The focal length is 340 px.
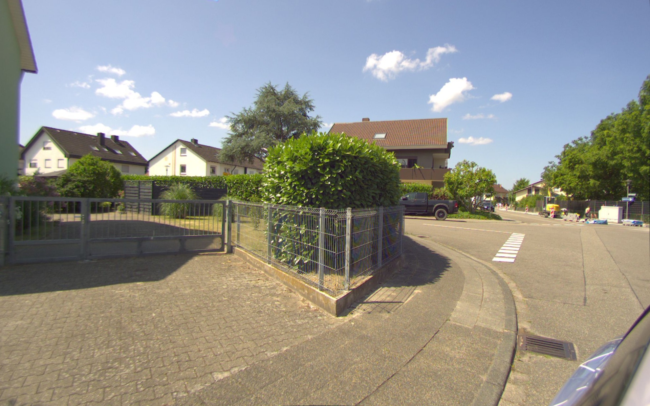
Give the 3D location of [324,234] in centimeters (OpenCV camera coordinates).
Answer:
(6, 54, 536)

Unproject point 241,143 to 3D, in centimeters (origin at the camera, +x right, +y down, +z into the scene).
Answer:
(-770, -519, 3285)

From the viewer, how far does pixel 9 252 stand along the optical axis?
19.5 feet

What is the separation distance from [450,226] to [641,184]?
3345 cm

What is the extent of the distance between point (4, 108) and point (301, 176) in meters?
13.0

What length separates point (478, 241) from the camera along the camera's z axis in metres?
12.1

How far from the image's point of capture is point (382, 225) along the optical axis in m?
5.86

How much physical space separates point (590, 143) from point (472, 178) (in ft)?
96.2

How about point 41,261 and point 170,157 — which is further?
point 170,157

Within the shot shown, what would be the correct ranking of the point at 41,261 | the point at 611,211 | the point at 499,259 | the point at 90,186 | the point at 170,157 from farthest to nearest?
the point at 170,157
the point at 611,211
the point at 90,186
the point at 499,259
the point at 41,261

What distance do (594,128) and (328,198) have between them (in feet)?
151

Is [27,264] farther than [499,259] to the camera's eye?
No

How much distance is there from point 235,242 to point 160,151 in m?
51.2

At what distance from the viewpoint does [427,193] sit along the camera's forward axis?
1007 inches

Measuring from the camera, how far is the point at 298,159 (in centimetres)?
550

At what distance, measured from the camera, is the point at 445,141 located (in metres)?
34.1

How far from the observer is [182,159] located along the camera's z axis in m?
51.7

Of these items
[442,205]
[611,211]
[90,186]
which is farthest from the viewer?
[611,211]

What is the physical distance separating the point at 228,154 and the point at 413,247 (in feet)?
90.6

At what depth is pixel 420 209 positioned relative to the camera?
83.4 feet

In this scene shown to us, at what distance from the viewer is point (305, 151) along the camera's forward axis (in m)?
5.43

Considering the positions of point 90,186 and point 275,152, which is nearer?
point 275,152

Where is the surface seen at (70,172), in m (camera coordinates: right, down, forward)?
(-14.81, -1.54, 19.93)
